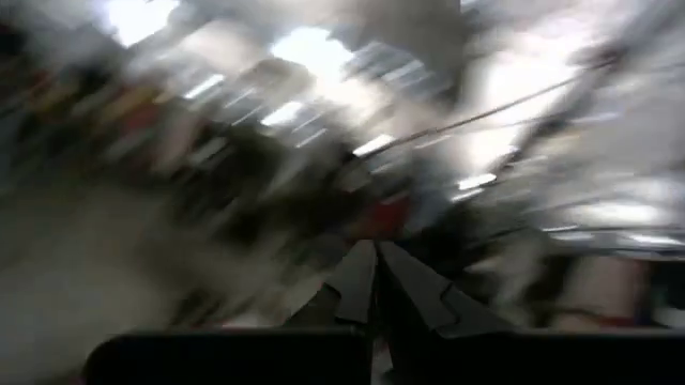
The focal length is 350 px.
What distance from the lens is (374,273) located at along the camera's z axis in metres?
0.08

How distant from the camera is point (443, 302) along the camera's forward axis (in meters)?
0.07

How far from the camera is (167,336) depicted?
35mm

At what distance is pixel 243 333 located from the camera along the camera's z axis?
0.115 feet

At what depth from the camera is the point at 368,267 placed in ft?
0.28

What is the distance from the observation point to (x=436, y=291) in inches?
2.81

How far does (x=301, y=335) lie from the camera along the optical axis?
3.5 centimetres

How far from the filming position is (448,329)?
0.187 feet

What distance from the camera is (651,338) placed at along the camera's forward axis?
0.04 m
